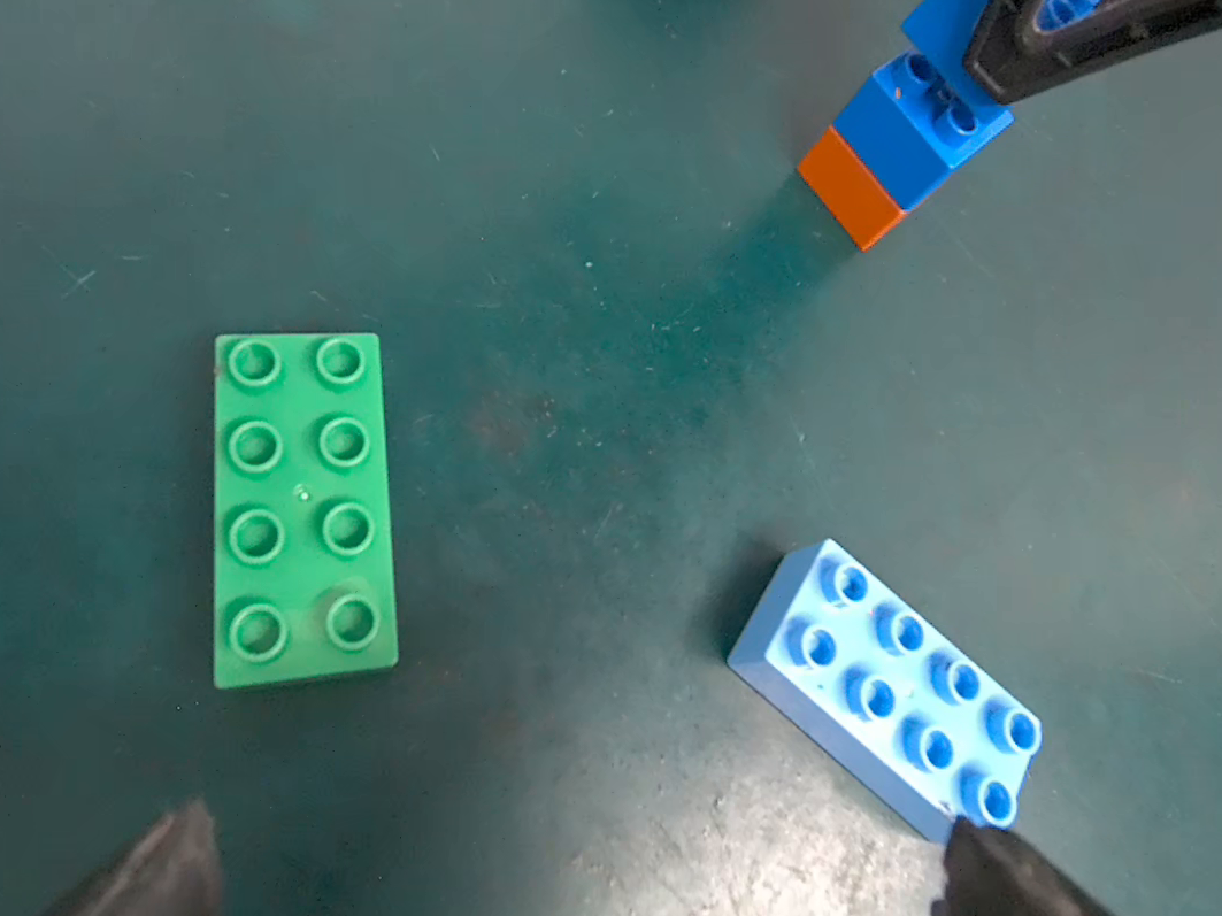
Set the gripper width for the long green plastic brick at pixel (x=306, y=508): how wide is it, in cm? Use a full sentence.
The real-world width of the long green plastic brick at pixel (x=306, y=508) is close to 3.1 cm.
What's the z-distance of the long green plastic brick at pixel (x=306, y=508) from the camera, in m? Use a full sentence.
Measured from the camera, the long green plastic brick at pixel (x=306, y=508) is 0.146 m away.
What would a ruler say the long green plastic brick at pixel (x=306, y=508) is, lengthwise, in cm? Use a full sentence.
The object referred to as the long green plastic brick at pixel (x=306, y=508) is roughly 6.2 cm long.
